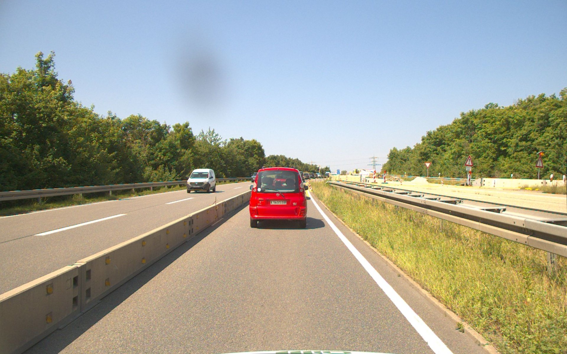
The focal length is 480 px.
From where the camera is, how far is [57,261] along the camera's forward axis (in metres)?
8.16

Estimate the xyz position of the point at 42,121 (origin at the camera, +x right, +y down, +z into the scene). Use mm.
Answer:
(-12688, -2607, 24658)

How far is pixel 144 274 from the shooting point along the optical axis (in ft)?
23.4

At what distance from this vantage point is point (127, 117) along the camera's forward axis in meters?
53.0

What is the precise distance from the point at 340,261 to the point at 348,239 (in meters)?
2.74

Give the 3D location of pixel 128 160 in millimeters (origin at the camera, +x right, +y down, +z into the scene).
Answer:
(-14323, -1185, 42656)

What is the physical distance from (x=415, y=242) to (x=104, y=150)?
2924 cm

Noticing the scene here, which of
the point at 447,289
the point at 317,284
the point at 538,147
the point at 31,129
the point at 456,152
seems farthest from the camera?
the point at 456,152

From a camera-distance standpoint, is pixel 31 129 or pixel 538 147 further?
pixel 538 147

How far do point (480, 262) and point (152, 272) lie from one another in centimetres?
473

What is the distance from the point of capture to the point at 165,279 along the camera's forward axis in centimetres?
688

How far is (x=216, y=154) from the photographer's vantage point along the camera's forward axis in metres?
73.2

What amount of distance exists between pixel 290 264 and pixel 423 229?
296 cm

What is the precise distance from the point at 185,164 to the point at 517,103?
1821 inches

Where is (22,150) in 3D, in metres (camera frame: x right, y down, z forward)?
(-13.40, -1.13, 24.08)

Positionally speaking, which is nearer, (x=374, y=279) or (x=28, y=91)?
(x=374, y=279)

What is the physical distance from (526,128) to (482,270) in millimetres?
55848

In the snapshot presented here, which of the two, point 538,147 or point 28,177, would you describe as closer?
point 28,177

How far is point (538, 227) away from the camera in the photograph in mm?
5329

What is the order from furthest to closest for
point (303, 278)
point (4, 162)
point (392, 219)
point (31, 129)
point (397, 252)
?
point (31, 129), point (4, 162), point (392, 219), point (397, 252), point (303, 278)

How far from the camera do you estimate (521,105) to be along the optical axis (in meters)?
64.4

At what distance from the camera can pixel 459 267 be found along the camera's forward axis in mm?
6014

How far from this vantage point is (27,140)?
24.4m
